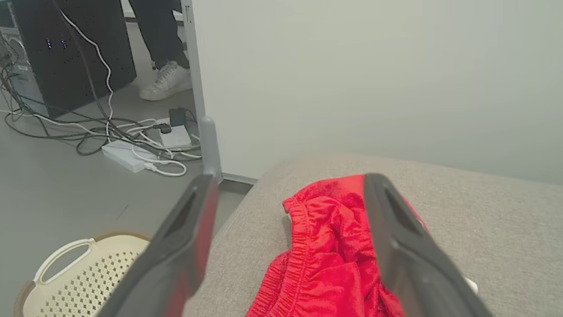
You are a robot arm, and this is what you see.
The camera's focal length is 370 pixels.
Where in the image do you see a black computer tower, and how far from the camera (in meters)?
column 63, row 44, 1.48 meters
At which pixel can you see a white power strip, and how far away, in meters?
column 128, row 156, 1.25 meters
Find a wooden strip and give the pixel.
The camera can't see the wooden strip from here.
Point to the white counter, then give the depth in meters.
I can't answer that: there isn't a white counter in the photo.
